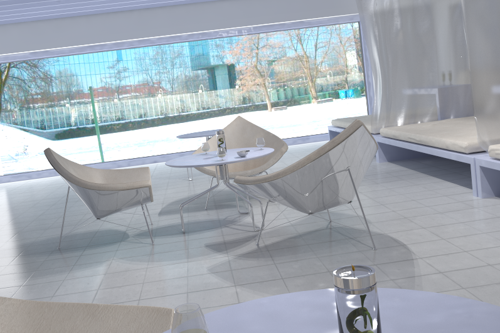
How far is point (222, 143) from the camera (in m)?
4.162
